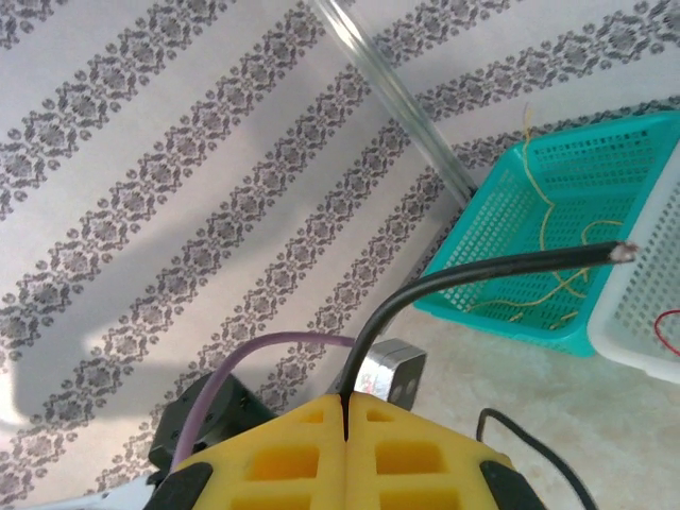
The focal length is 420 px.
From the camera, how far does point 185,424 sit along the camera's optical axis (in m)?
0.238

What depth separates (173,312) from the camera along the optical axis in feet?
2.224

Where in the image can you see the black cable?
[478,274]

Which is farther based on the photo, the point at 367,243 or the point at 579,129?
the point at 367,243

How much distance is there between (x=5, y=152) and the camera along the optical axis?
55.1 centimetres

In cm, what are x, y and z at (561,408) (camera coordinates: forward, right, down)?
(47.8, 25.5, 17.2)

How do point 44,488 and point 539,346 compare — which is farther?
point 44,488

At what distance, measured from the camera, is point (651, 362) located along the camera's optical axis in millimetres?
346

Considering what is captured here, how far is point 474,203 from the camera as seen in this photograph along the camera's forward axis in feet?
2.227

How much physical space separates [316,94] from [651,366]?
649mm

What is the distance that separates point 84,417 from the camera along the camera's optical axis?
627 mm

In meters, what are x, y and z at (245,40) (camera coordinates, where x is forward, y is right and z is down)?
(0.692, -0.157, -0.364)

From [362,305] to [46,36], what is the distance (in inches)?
26.19

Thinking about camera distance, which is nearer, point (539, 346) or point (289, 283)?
point (539, 346)

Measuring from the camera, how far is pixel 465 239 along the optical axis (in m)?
0.662

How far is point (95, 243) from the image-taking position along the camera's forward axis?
2.012ft

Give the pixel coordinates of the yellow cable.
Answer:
(543,230)

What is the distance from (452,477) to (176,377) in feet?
2.334

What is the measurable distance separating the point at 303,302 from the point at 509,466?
735 mm
